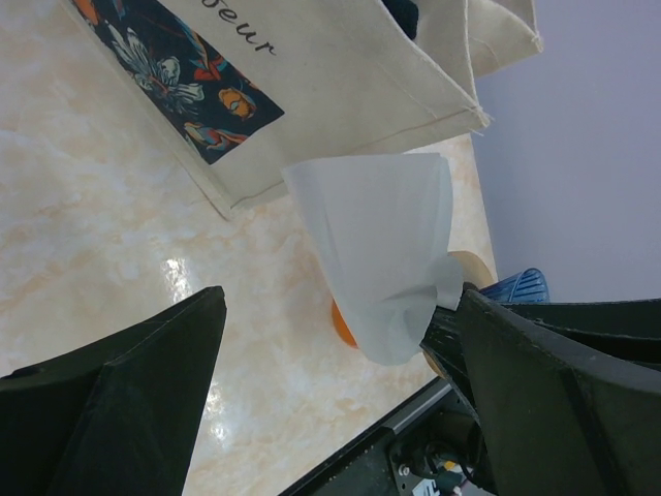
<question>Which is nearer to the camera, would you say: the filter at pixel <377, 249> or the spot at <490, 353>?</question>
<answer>The spot at <490, 353>, I think.</answer>
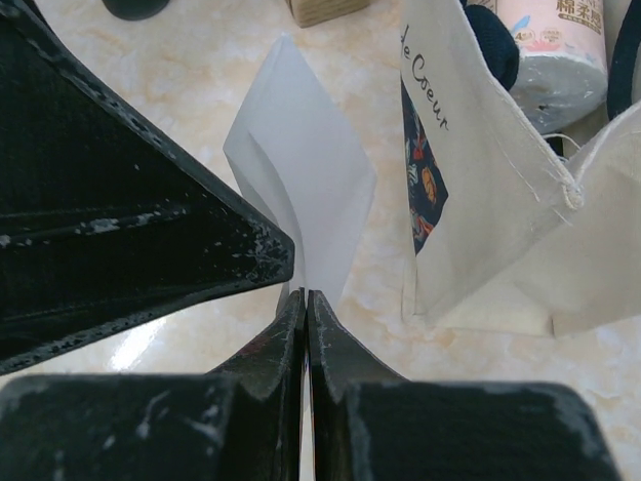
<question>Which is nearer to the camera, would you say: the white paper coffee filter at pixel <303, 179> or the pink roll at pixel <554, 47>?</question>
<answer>The white paper coffee filter, I think.</answer>
